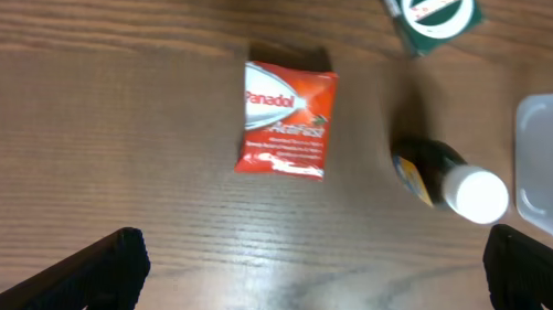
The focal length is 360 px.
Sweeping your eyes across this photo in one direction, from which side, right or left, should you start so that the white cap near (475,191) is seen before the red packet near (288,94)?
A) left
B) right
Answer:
B
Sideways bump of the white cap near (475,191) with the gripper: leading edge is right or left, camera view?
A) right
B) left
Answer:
A
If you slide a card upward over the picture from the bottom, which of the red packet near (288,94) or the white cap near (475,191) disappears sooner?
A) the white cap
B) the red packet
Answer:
A
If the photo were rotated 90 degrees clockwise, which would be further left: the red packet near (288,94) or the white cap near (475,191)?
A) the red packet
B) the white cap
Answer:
B
